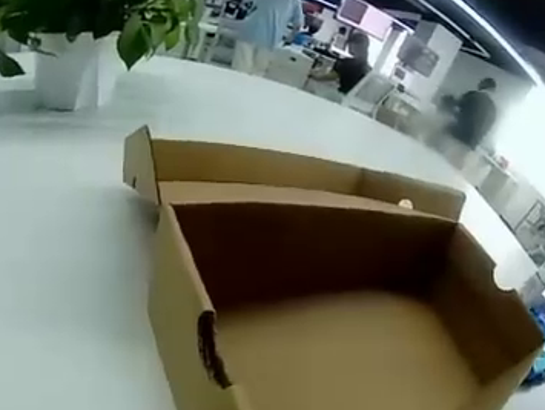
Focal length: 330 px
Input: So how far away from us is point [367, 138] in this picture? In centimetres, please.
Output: Around 80.3 cm
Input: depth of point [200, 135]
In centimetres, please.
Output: Around 44.9 cm
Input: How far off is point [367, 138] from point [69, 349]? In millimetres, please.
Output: Around 790 mm
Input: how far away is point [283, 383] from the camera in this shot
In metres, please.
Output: Around 0.178 m
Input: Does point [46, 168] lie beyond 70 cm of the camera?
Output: No
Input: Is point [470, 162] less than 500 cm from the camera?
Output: Yes
